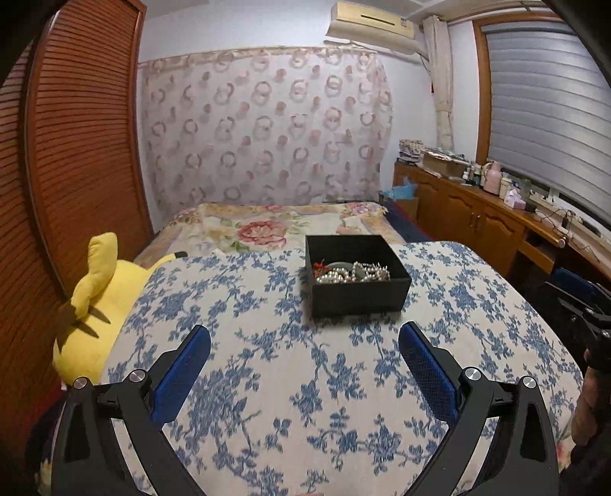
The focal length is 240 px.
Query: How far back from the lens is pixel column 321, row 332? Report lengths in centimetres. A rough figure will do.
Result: Approximately 28 cm.
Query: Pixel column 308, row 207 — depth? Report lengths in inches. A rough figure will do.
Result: The depth is 58 in.
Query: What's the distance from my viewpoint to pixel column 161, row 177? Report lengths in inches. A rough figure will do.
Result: Approximately 71 in.
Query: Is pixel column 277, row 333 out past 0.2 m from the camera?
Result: yes
